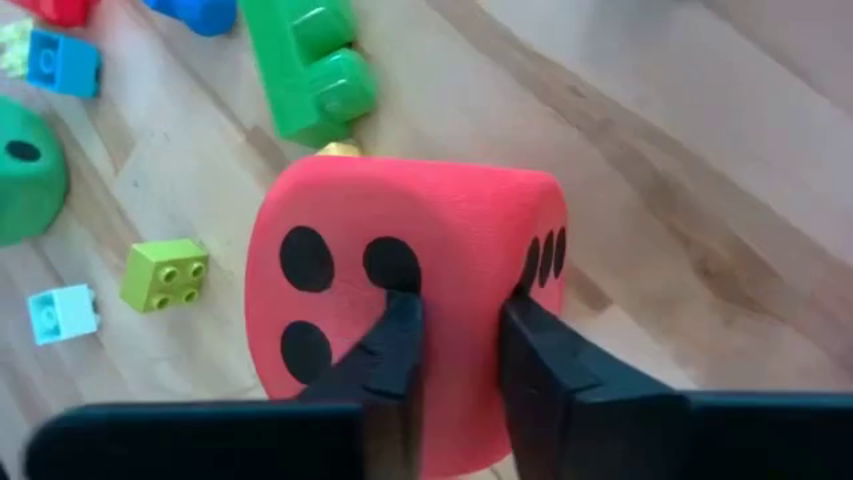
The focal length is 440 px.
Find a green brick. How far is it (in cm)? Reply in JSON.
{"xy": [167, 264], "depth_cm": 19.6}
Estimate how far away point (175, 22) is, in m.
0.195
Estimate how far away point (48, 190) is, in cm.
23.3
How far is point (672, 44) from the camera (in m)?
0.126
